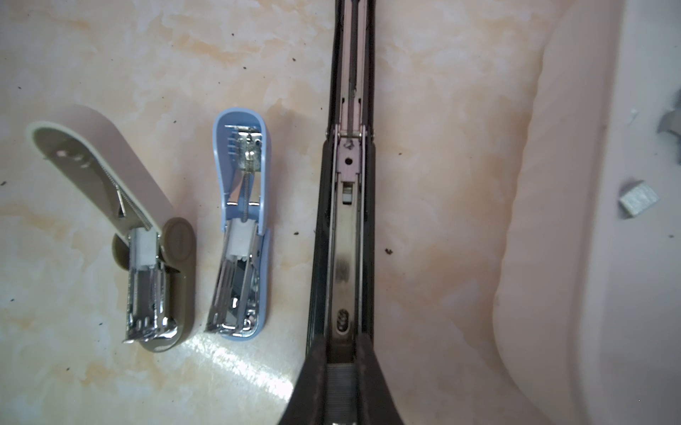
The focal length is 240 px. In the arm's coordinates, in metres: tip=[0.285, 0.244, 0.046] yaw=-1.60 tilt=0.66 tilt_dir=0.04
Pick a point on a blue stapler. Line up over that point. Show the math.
Blue stapler: pixel (242, 149)
Going straight down, the gripper lands at: (335, 348)
Error right in the picture ~ -0.051 m
Error up in the picture ~ 0.088 m
Picture right, in the arm's axes = (cos(yaw), sin(yaw)) = (cos(-1.60), sin(-1.60)) = (-0.029, -1.000)
Picture up, in the arm's axes = (-sin(yaw), cos(yaw)) = (1.000, -0.029)
Move = error right * picture right + error up * picture up = -0.051 * (-0.029, -1.000) + 0.088 * (1.000, -0.029) = (0.089, 0.048) m
Goal = tip + move = (0.285, 0.244) + (0.089, 0.048) = (0.374, 0.292) m
Length of the move = sqrt(0.089**2 + 0.048**2) = 0.101 m
Lined up before moving (within 0.02 m)? 0.101 >= 0.02, so no
